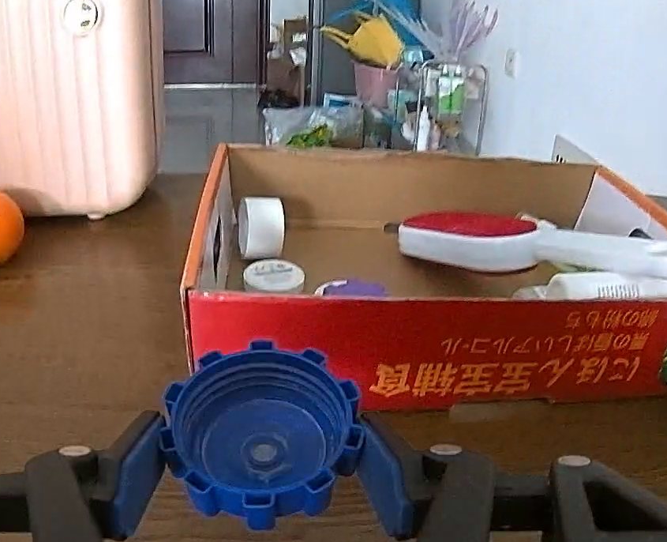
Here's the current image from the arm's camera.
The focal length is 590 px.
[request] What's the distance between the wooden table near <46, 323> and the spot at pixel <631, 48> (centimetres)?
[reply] Approximately 130.2 cm.
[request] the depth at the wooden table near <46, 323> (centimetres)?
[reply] Approximately 34.0 cm.
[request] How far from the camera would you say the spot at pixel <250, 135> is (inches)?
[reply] Approximately 135.9 in.
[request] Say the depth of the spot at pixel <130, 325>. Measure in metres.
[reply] Approximately 0.346 m.
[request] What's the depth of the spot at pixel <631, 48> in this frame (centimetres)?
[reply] Approximately 115.2 cm.
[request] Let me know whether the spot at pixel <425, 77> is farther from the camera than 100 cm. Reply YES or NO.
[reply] YES.
